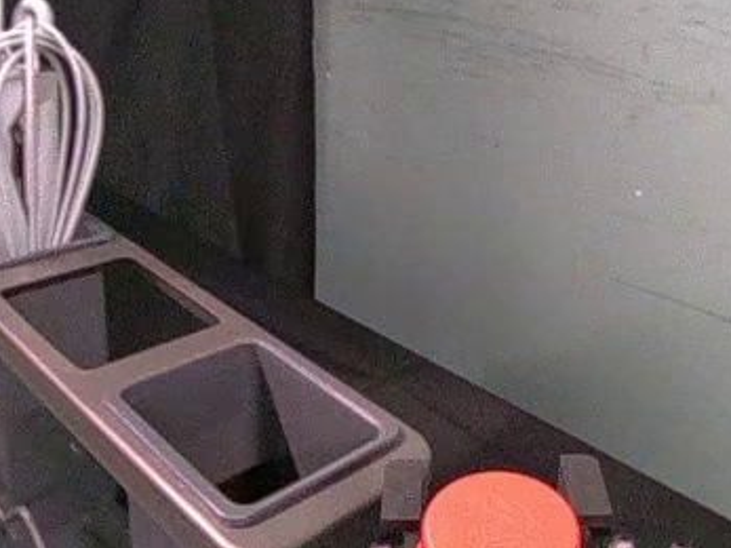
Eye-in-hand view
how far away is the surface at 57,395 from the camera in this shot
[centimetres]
23.6

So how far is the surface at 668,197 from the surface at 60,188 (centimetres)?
54.8

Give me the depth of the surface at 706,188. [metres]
0.680

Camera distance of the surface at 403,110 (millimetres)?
897

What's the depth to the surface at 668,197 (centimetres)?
70.8

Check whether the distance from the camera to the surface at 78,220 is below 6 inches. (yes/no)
No.

